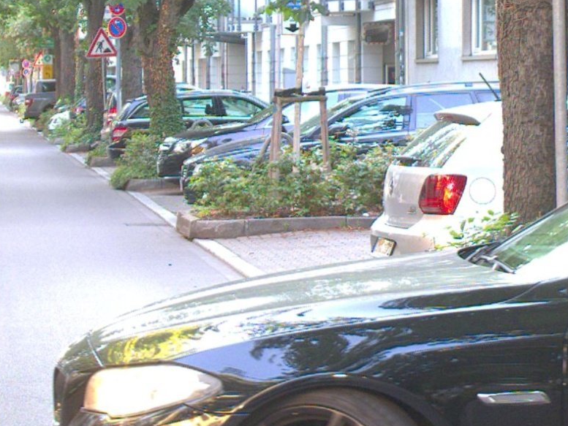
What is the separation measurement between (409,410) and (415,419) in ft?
0.97

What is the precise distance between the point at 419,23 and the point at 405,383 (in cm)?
5096

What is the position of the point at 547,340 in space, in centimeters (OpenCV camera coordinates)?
(76, 37, 723)

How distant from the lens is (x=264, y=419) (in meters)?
7.13

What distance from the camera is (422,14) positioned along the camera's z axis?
52417 millimetres

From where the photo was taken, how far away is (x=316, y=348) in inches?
288

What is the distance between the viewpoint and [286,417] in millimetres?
7174

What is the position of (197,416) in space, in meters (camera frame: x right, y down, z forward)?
(-0.25, 0.57, 7.14)

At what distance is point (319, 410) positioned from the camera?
23.6 feet

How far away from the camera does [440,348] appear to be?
284 inches

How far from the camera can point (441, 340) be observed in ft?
23.7

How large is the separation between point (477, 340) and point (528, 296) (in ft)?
0.79

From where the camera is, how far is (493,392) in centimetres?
721

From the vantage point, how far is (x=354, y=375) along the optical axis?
23.4 feet

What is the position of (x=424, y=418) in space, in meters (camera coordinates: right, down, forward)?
(0.40, 0.58, 7.11)

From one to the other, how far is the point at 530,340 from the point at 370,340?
0.46 m
